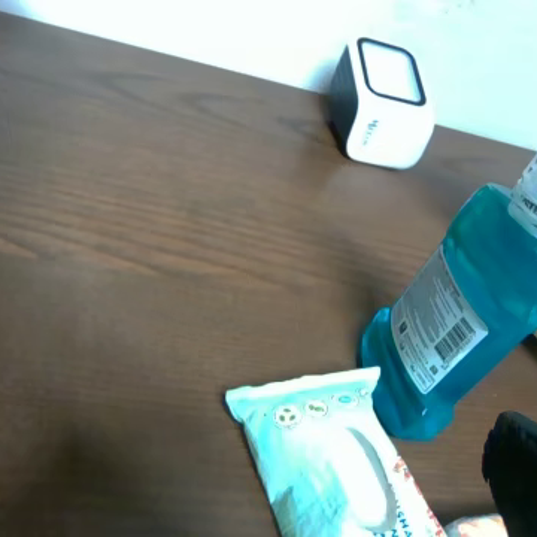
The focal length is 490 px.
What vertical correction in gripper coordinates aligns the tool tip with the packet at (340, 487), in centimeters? down: 10.1 cm
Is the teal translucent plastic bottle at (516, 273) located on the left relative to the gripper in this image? no
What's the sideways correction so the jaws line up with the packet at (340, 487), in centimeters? right: 3.9 cm
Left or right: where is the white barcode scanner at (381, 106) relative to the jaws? right
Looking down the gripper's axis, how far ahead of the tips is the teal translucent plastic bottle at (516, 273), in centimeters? 11.3 cm
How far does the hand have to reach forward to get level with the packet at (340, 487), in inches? 2.9 in
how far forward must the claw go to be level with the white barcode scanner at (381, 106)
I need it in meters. 0.408 m
